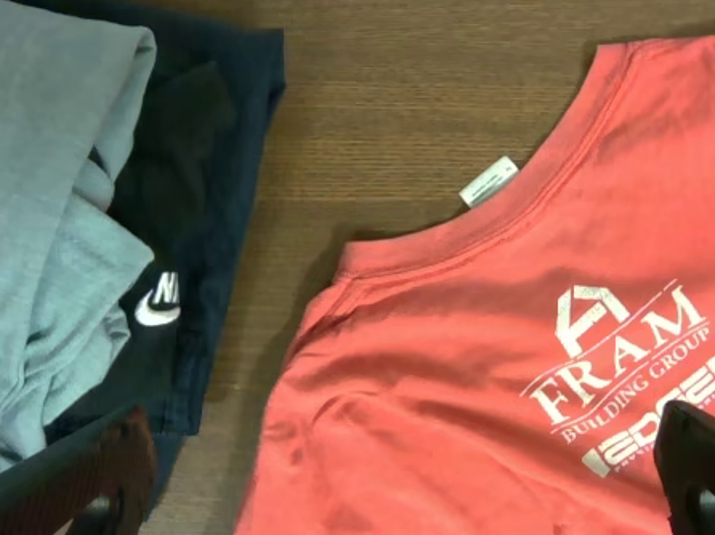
Exercise: find the lateral displacement from the fingertips to the small white swoosh at (153, 317).
[A] 115 mm left
[B] 115 mm right
A
State the distance between the gripper fingertips and the dark garment at (188, 217).
[A] 183 mm
[B] 116 mm
A
How far to the left or right of where the gripper is pointing is the shirt at (683, 265)?
[A] 150 mm left
[B] 150 mm right
B
distance from fingertips to the grey garment at (20, 79)?
[A] 394 mm
[B] 203 mm
[C] 1479 mm
[D] 763 mm
B
